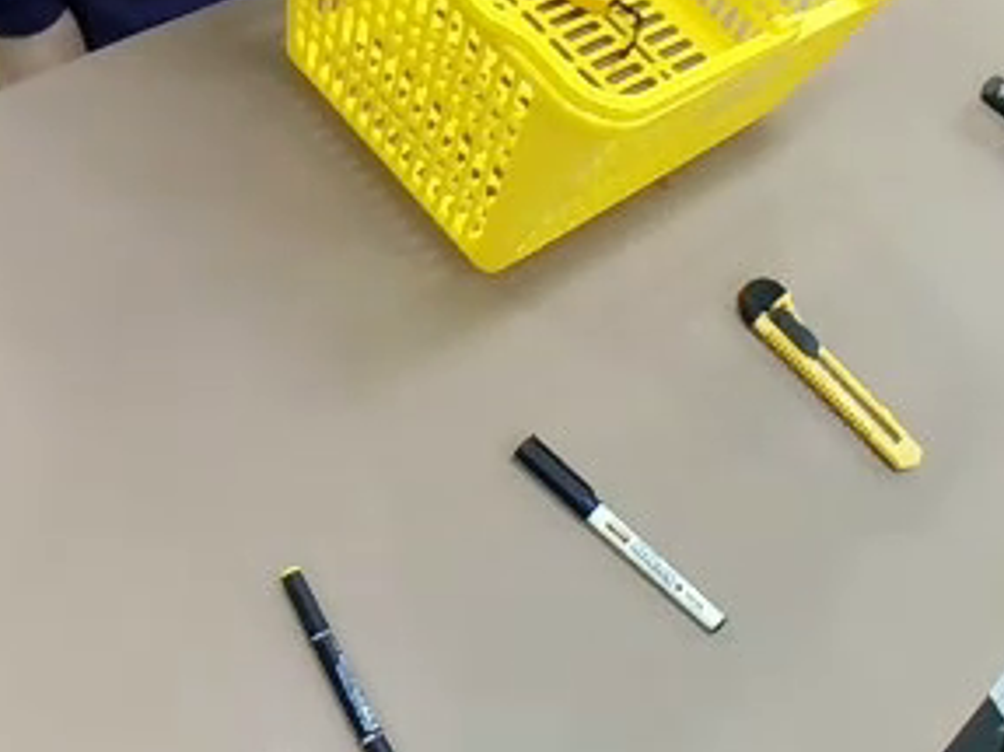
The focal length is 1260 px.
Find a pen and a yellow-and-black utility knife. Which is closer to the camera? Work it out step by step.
Pen: pixel (355, 704), depth ~ 54.5 cm
Yellow-and-black utility knife: pixel (767, 309), depth ~ 73.9 cm
Compare the depths: 54.5 < 73.9
Closer: pen
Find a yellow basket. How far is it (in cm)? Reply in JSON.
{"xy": [526, 99], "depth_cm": 54.7}
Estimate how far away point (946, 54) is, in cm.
94.8
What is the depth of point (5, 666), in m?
0.501
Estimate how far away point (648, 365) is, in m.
0.699
